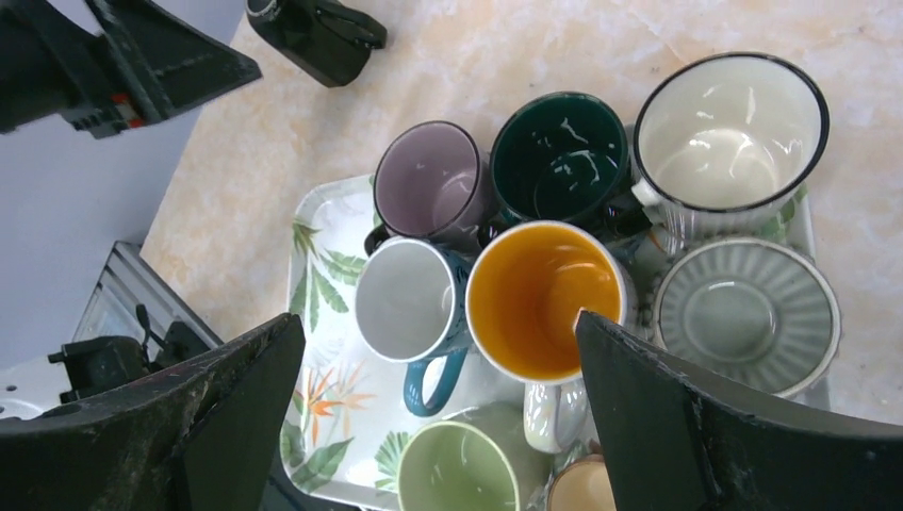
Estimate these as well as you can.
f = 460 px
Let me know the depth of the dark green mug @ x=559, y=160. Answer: around 366 mm
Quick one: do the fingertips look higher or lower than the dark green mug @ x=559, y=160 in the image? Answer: lower
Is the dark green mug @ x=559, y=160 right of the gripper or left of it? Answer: right
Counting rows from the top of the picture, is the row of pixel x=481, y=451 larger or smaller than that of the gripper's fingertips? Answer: larger
